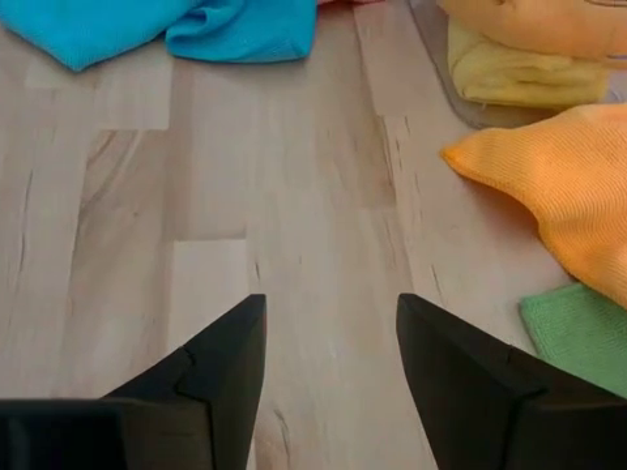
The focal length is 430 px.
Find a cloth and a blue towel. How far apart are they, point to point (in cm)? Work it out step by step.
Cloth: pixel (503, 76), depth ≈ 27.6 cm
Blue towel: pixel (85, 30), depth ≈ 27.7 cm
Offset in the image plane ≈ 27.6 cm
Depth offset = 27.7 − 27.6 = 0.1 cm
Distance = √(offset in the image plane² + depth offset²) = √(27.6² + 0.1²) = 27.6 cm
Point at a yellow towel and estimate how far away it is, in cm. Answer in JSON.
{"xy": [608, 169], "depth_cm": 23.9}
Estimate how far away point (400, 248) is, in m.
0.251
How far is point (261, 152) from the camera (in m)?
0.271
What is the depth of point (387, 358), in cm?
22.2
